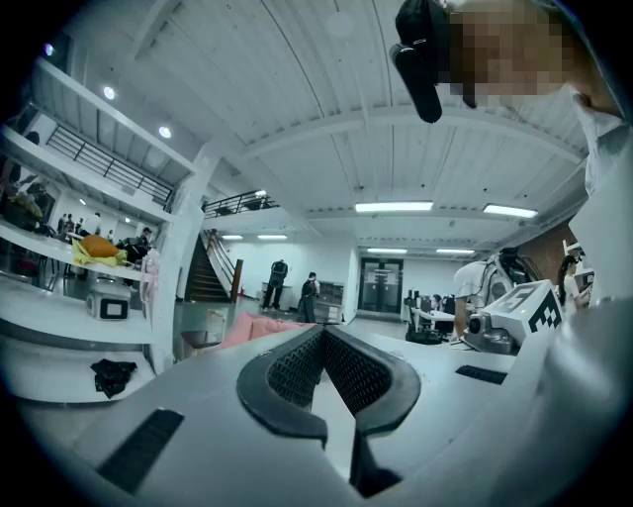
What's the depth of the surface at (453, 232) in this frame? I'd estimate 3.23 meters.
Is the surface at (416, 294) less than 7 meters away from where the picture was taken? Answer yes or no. Yes
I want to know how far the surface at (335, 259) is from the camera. That's 4.30 meters.
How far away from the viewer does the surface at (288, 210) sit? 3.06 meters, roughly.
